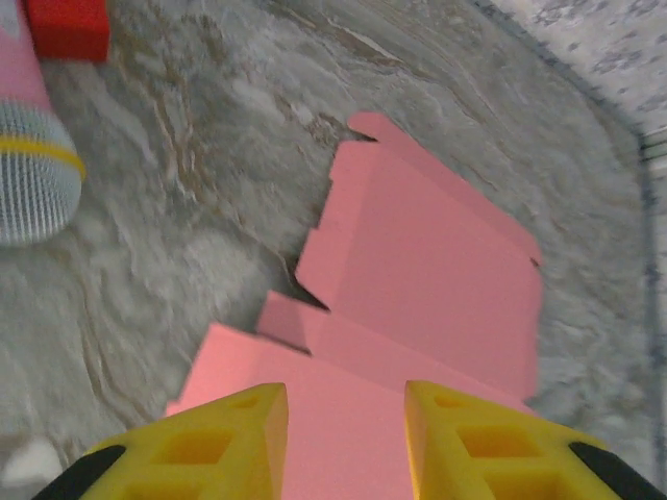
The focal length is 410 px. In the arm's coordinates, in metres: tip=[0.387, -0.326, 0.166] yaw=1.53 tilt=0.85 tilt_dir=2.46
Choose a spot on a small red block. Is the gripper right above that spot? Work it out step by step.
Small red block: at (69, 26)
Going straight down, the gripper lands at: (185, 364)
Gap right in the image ≈ -0.069 m
Gap up in the image ≈ 0.149 m
Image right, in the arm's axes = (cos(yaw), sin(yaw)) = (cos(1.53), sin(1.53)) = (0.041, 0.999)
Image up, in the arm's axes = (-sin(yaw), cos(yaw)) = (-0.999, 0.041)
Move = gap right * image right + gap up * image up = -0.069 * (0.041, 0.999) + 0.149 * (-0.999, 0.041) = (-0.152, -0.063) m
Goal = tip + move = (0.387, -0.326) + (-0.152, -0.063) = (0.235, -0.389) m
Length of the move = sqrt((-0.152)^2 + (-0.063)^2) = 0.165 m
Lined up (within 0.02 m)? 0.165 >= 0.02, so no
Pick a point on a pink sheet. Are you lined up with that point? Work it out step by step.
Pink sheet: at (427, 261)
Going straight down, the gripper lands at: (185, 364)
Gap right in the image ≈ 0.160 m
Gap up in the image ≈ 0.068 m
Image right, in the arm's axes = (cos(yaw), sin(yaw)) = (cos(1.53), sin(1.53)) = (0.041, 0.999)
Image up, in the arm's axes = (-sin(yaw), cos(yaw)) = (-0.999, 0.041)
Move = gap right * image right + gap up * image up = 0.160 * (0.041, 0.999) + 0.068 * (-0.999, 0.041) = (-0.061, 0.163) m
Goal = tip + move = (0.387, -0.326) + (-0.061, 0.163) = (0.326, -0.163) m
Length of the move = sqrt((-0.061)^2 + 0.163^2) = 0.174 m
Lined up (within 0.02 m)? 0.174 >= 0.02, so no
